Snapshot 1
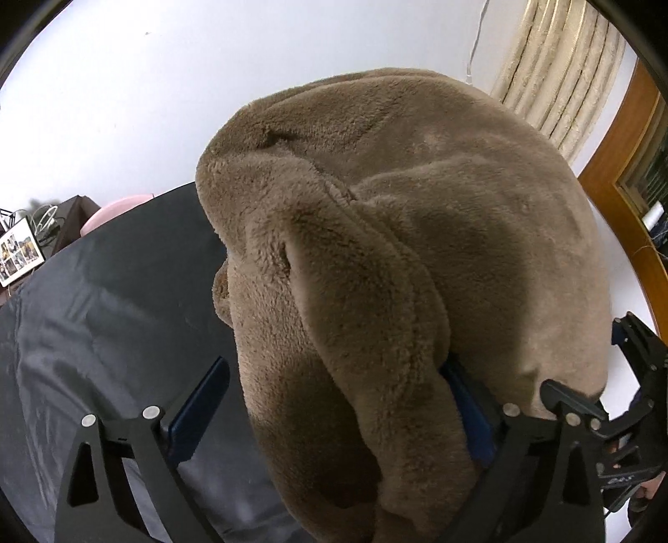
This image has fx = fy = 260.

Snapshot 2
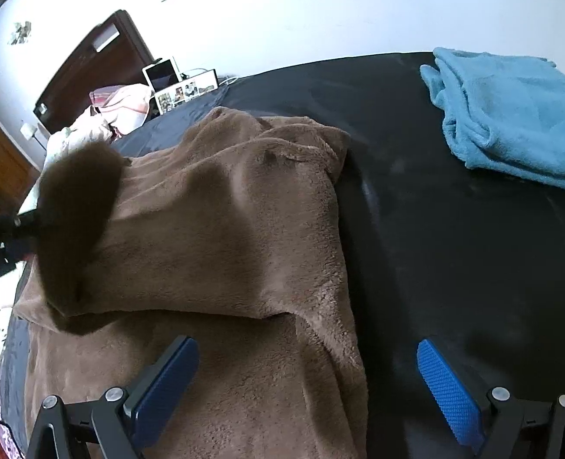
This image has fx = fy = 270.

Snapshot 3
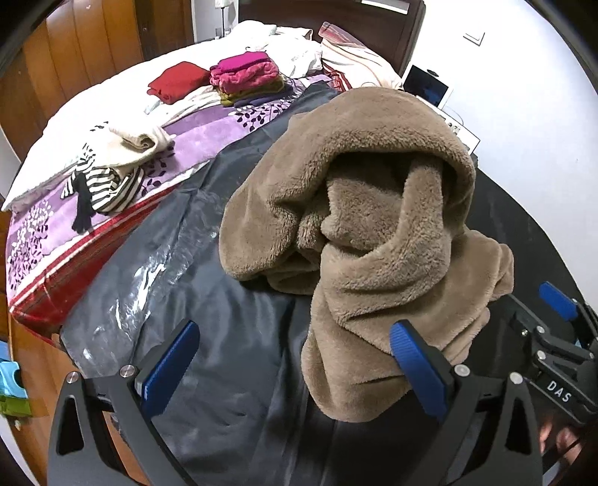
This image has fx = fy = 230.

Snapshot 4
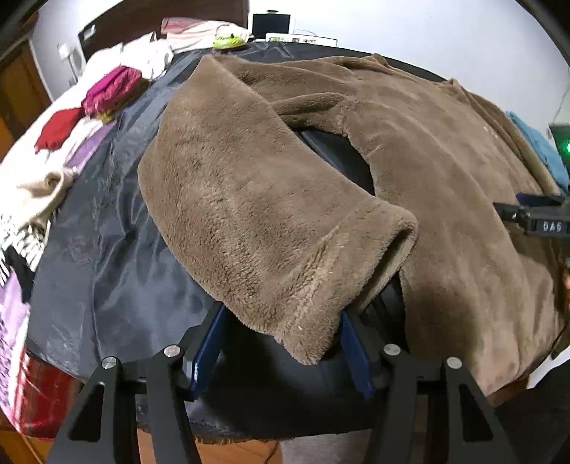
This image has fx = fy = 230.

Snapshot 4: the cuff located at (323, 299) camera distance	9.8 cm
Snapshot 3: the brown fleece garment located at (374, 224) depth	11.1 cm
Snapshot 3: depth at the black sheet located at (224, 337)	19.2 cm
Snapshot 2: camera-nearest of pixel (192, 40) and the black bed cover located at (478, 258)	the black bed cover located at (478, 258)
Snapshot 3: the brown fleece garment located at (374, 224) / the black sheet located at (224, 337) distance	16.0 cm
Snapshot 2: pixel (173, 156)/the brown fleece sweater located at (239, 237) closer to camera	the brown fleece sweater located at (239, 237)
